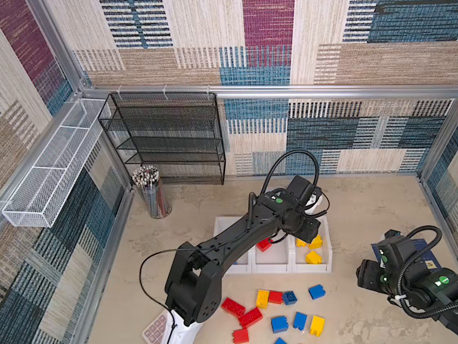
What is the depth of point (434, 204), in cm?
119.9
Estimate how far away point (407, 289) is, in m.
0.568
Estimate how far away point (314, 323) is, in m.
0.842
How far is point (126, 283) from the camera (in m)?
0.955
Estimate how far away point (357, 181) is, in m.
1.219
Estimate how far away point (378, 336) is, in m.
0.850
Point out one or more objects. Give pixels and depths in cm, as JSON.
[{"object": "dark blue hollow lego", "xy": [290, 297], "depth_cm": 88.9}, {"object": "blue lego", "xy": [279, 324], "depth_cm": 86.1}, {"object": "pencil cup with pencils", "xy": [148, 180], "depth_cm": 97.7}, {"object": "blue lego", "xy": [316, 292], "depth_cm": 91.8}, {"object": "black wire shelf rack", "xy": [176, 135], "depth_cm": 111.2}, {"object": "blue lego beside yellow", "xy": [300, 318], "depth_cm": 87.2}]
